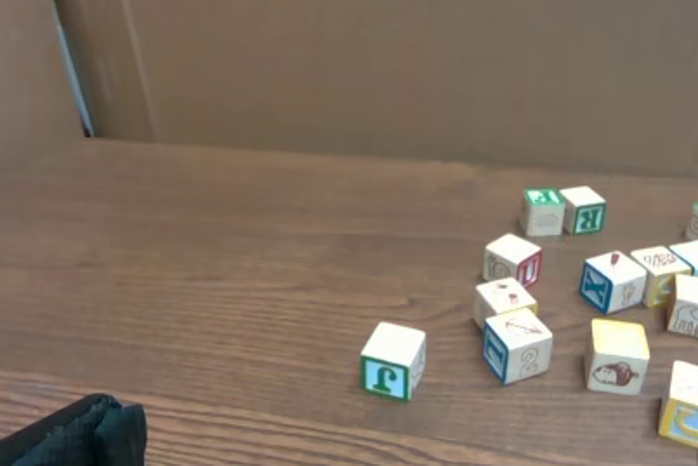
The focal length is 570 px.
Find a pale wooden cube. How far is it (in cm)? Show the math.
Position in the image: (617, 355)
Edge pixels: (612, 391), (621, 322)
Apparent size = √((621 - 612)² + (391 - 322)²) = 70 px
Actual size ≈ 4.0 cm
Distance = focal length · actual size / apparent size = 570 · 4.0 / 70 = 32.6 cm
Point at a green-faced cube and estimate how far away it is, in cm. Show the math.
Position in the image: (586, 207)
Edge pixels: (582, 186), (585, 231)
Apparent size = √((585 - 582)² + (231 - 186)²) = 45 px
Actual size ≈ 3.9 cm
Distance = focal length · actual size / apparent size = 570 · 3.9 / 45 = 49.4 cm
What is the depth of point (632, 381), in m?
0.32
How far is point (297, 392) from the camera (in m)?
0.34
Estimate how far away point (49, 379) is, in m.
0.34
